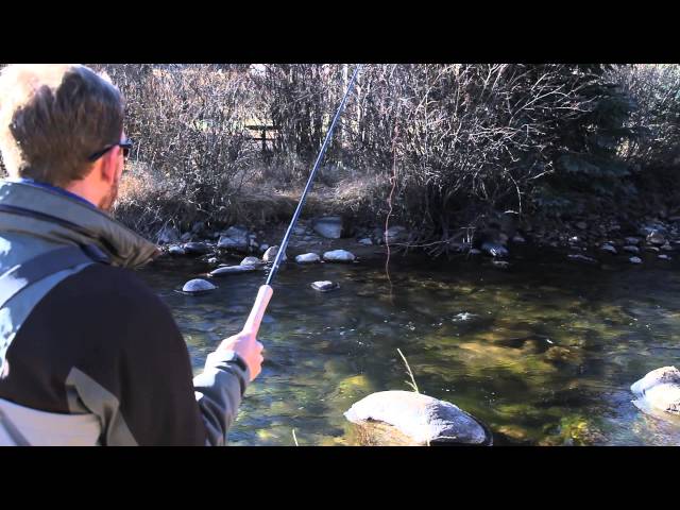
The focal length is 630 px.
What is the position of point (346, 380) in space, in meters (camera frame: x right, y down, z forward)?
(0.06, 1.18, 5.89)

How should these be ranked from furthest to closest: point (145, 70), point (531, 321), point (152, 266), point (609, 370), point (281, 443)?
point (145, 70) → point (152, 266) → point (531, 321) → point (609, 370) → point (281, 443)

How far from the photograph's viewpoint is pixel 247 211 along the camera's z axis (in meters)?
11.3

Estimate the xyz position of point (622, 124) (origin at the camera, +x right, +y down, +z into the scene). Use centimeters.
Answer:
(526, -243, 1173)

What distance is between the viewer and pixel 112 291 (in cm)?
116

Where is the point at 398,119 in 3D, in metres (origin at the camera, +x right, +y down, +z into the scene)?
(1.01, -2.32, 10.77)

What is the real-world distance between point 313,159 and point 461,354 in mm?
7582

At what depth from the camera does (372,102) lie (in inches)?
443

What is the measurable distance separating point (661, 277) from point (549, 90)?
375cm

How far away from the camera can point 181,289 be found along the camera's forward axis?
8398 mm

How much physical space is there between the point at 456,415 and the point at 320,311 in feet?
10.3

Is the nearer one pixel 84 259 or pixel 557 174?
pixel 84 259

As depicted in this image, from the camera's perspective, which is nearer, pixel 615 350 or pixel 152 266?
pixel 615 350

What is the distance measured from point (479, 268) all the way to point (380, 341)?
3589 mm

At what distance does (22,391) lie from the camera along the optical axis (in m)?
1.16

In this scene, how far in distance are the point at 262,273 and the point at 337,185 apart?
11.2 feet

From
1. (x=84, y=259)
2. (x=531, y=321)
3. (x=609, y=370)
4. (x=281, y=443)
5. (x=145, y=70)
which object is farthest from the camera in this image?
(x=145, y=70)

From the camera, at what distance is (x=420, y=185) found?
1080cm

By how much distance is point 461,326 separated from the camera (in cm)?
734

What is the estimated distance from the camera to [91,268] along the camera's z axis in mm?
1186

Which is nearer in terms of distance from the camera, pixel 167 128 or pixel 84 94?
pixel 84 94

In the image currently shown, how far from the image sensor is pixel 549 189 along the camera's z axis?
11344 millimetres

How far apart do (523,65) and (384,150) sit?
274 centimetres
